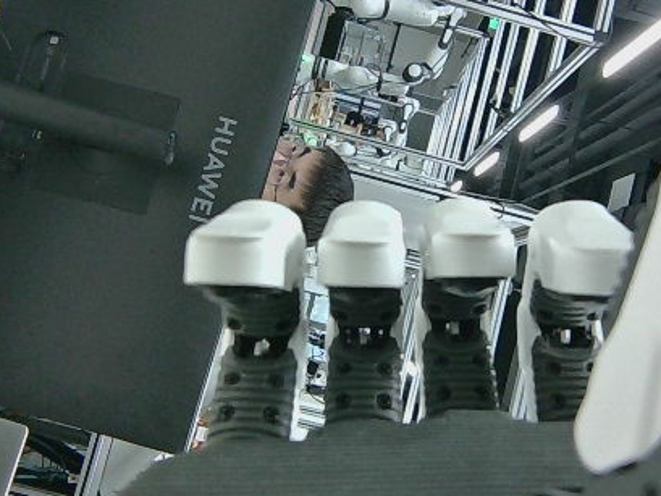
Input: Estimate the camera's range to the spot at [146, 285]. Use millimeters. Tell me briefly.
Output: It's about 721mm away.
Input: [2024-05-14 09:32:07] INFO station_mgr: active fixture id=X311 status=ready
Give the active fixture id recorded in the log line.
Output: X311
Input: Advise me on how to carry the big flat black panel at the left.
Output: Upright, with both hands on its edges.
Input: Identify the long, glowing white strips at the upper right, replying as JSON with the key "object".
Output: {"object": "ceiling lights"}
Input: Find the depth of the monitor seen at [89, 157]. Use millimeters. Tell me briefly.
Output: About 747mm from the camera.
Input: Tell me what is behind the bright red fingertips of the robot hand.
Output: The robot hand's fingertips are white, not red, and behind them are a person's head and metal framing.
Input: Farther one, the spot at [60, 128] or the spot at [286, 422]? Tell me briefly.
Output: The more distant is the spot at [60, 128].
